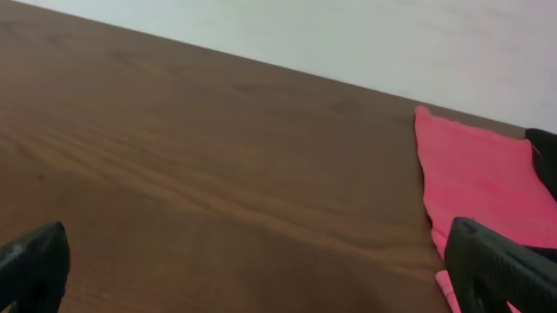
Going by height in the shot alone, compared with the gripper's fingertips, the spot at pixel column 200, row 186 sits higher.
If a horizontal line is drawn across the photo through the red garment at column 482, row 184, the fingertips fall below it.
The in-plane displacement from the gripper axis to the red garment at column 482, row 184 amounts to 24.5 centimeters to the right and 17.2 centimeters down.
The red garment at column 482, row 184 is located 40.5 centimeters from the end effector's fingertips.
